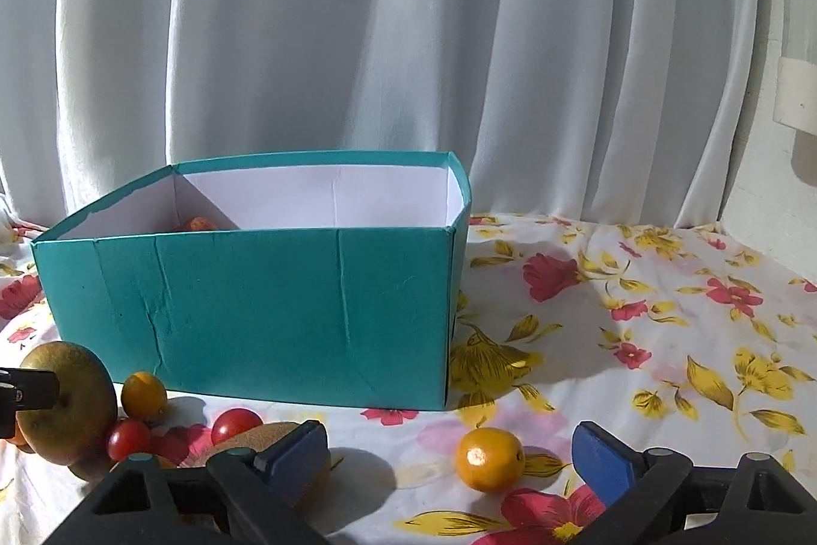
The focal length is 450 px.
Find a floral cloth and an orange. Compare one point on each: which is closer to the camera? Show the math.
Floral cloth: pixel (683, 341), depth ≈ 32.8 cm
Orange: pixel (490, 456), depth ≈ 20.1 cm
Compare the depths: 20.1 < 32.8
Answer: orange
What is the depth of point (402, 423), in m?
0.250
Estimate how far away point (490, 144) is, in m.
0.483
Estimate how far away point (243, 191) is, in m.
0.390
